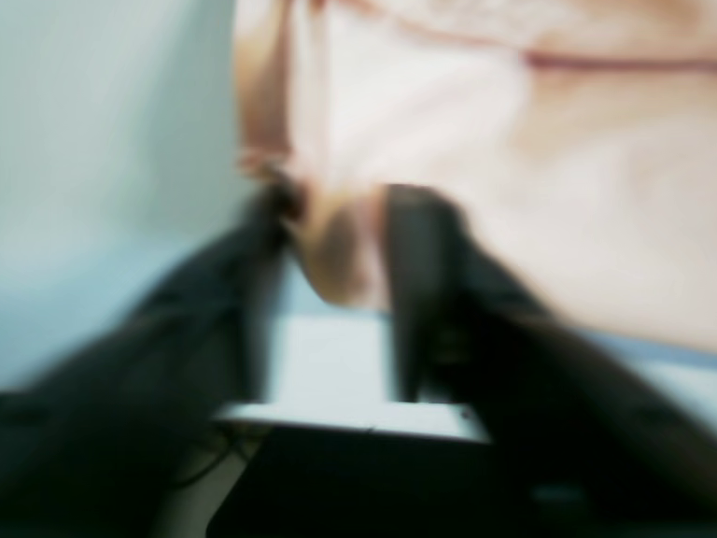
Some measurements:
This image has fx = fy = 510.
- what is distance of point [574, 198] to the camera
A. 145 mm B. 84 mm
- A
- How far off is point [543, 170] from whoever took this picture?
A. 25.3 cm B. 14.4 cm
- B
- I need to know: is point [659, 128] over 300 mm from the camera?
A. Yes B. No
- B
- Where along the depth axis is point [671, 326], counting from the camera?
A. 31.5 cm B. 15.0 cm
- B
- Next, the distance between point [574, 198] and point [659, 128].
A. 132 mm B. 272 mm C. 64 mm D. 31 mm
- D
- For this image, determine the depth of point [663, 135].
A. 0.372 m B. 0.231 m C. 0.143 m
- C
